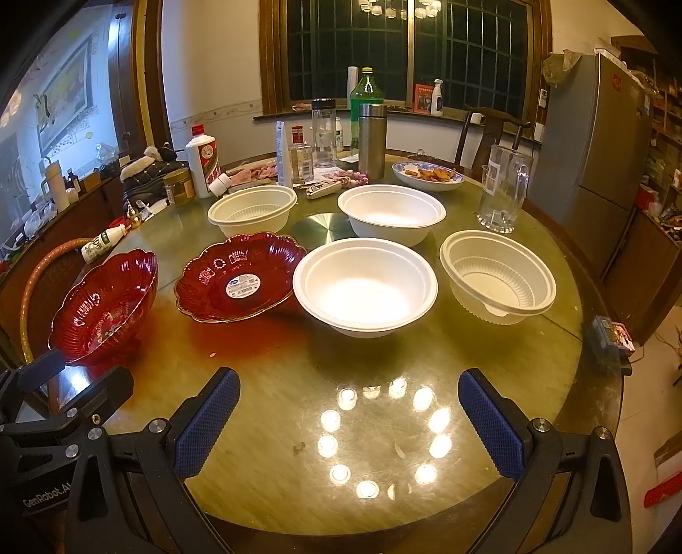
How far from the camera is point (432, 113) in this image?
4.236 ft

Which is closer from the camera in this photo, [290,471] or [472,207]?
[290,471]

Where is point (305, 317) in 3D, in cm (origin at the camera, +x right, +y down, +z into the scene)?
(-5.0, 2.8, 30.6)

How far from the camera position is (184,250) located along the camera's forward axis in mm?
413

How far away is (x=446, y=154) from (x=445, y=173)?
1.13 m

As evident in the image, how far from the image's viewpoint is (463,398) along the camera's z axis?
0.334 feet

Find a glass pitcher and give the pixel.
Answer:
[503,187]

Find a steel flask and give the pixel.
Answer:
(372, 141)

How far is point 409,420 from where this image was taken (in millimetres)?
215

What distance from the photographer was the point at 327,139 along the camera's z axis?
0.62 m

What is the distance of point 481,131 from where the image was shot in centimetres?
126.0

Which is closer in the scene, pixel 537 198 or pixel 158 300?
pixel 158 300

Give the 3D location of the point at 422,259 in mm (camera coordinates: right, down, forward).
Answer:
(77, -35, 261)

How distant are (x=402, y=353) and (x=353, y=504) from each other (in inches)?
6.36

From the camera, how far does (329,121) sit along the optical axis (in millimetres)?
592

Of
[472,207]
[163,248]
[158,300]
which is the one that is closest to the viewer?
[158,300]

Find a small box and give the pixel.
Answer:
(614, 335)

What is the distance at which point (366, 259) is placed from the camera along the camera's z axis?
0.29m

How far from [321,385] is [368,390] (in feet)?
0.15

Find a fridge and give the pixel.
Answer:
(614,149)

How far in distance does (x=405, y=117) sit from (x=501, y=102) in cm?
80.4
